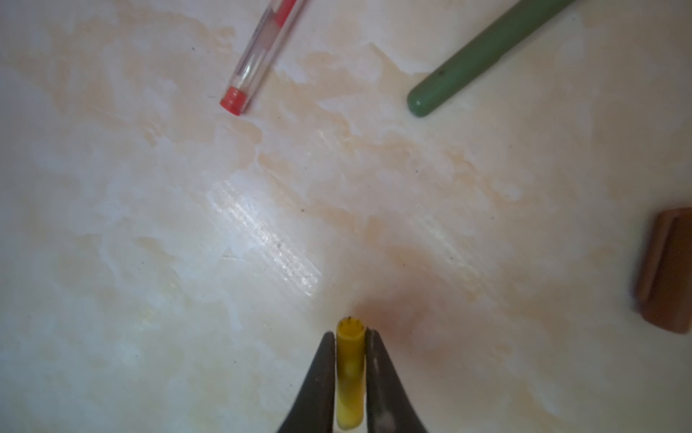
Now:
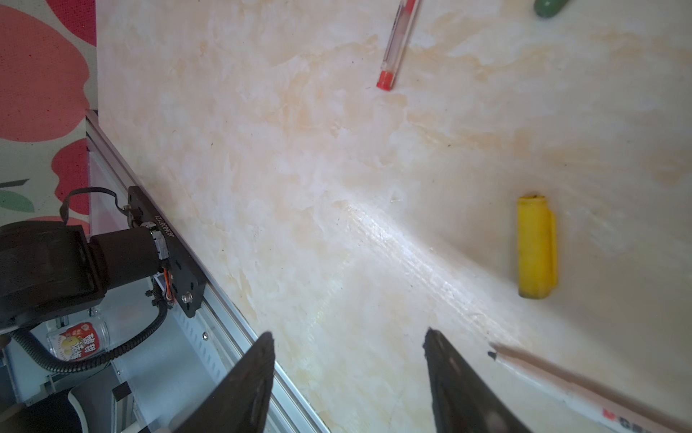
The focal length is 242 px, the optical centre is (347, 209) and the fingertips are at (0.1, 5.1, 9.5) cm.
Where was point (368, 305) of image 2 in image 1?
[173, 380]
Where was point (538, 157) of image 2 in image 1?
[384, 251]
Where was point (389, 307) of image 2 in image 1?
[202, 383]
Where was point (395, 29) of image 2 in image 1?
[257, 36]
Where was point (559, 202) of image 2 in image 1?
[393, 299]
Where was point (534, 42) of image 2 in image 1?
[401, 133]
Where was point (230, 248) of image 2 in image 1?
out of view
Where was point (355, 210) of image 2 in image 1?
[171, 256]
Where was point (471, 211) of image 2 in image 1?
[314, 290]
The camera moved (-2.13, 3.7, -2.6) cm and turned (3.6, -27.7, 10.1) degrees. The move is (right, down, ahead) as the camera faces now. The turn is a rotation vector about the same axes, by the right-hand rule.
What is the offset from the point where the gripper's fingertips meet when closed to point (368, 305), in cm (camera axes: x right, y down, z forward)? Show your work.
In image 1: (173, 380)
Lens distortion: small
With the camera's turn undone = (173, 380) rotated by (-3.6, 27.7, -10.1) degrees = (336, 388)
Parallax in y = 388 - 305 = 83 px
Pixels from centre = 388 - 209 = 179 px
Depth = (focal length * move down - pixels from centre * move ahead) / parallax = (242 * 3.7 - 179 * (-2.6)) / 83 = (895.4 - (-465.4)) / 83 = 1360.8 / 83 = 16.4 cm
Right of the camera ~ 1.4 cm
Down from the camera ~ 6.1 cm
From the fingertips = (right, down, depth) - fingertips = (1.4, 6.1, 16.4) - (0.1, 5.1, 9.5) = (1.3, 1.0, 6.9) cm
Would closing now pinch that exact spot? no
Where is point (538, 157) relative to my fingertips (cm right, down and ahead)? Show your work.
In image 1: (384, 251)
Lens distortion: small
With the camera's turn undone = (384, 251) rotated by (-3.6, 27.7, -10.1) degrees = (538, 258)
Parallax in y = 258 - 157 = 101 px
Pixels from centre = 258 - 209 = 49 px
Depth = (focal length * move down - pixels from centre * move ahead) / parallax = (242 * 3.7 - 49 * (-2.6)) / 101 = (895.4 - (-127.4)) / 101 = 1022.8 / 101 = 10.1 cm
Right of the camera ~ 8.0 cm
Down from the camera ~ -2.0 cm
From the fingertips = (right, down, depth) - fingertips = (8.0, -2.0, 10.1) - (0.1, 5.1, 9.5) = (7.9, -7.1, 0.6) cm
Would closing now pinch that exact spot? no
